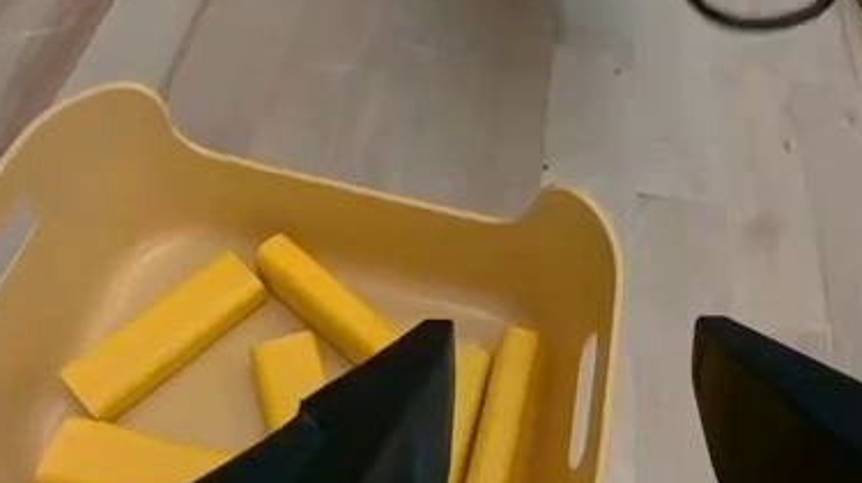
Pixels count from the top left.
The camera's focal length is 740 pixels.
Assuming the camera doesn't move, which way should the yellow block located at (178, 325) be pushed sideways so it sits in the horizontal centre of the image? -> right
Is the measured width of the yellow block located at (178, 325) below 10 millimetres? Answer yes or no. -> no
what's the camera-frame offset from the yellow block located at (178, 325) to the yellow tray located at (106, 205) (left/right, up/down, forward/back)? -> left: 28 millimetres, up: 44 millimetres and forward: 3 millimetres
